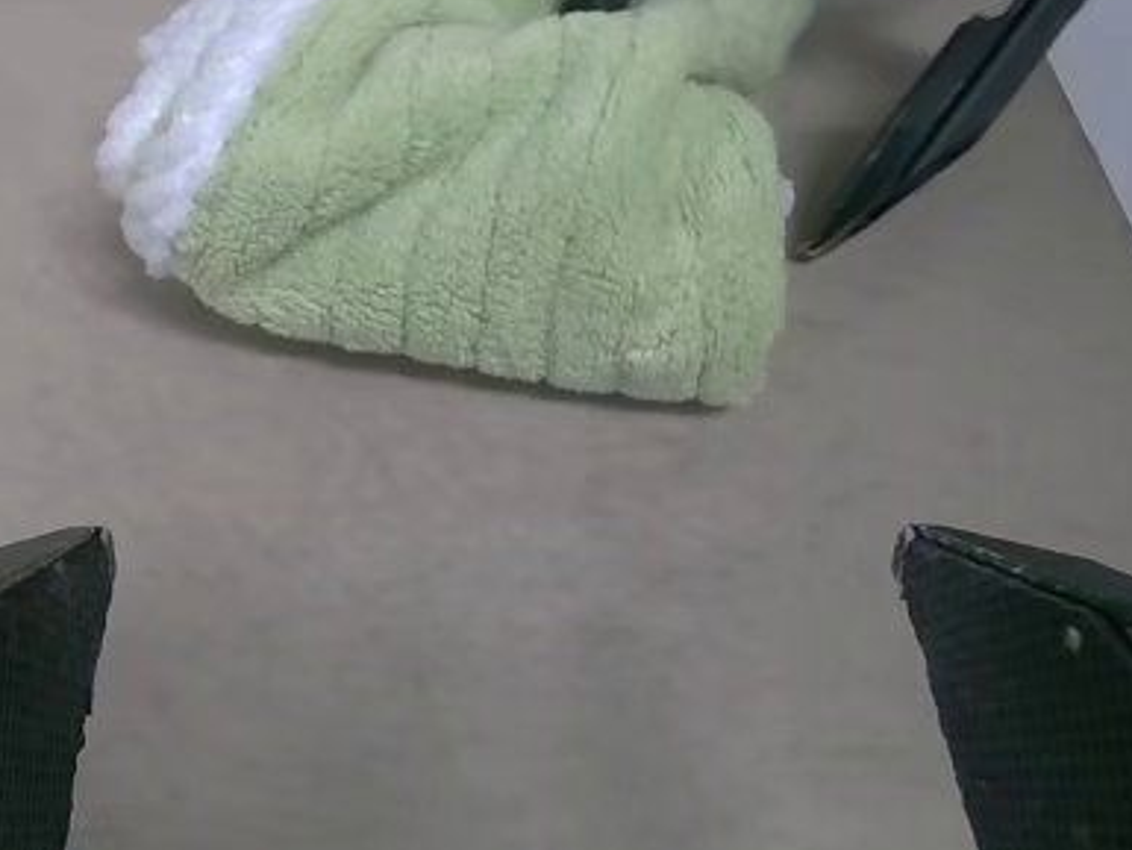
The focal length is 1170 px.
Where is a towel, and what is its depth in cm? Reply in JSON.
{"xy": [374, 148], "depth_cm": 18.8}
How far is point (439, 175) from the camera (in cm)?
19.3
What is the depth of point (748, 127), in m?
0.204
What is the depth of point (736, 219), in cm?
19.5
